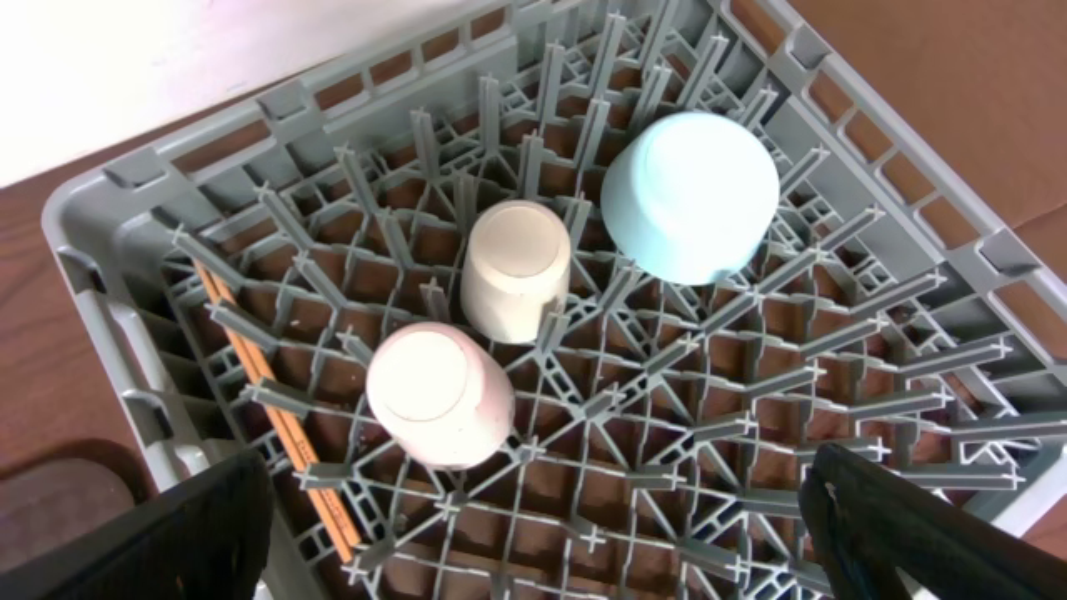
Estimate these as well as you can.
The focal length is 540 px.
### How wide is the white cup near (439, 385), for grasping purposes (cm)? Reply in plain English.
From the image, the width of the white cup near (439, 385) is estimated at 5.7 centimetres.

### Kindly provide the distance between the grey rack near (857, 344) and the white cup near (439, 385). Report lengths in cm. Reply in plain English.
The vector from the grey rack near (857, 344) to the white cup near (439, 385) has a length of 31.3 centimetres.

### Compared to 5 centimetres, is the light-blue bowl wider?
yes

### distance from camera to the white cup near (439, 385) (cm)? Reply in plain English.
The distance from the camera to the white cup near (439, 385) is 25.2 centimetres.

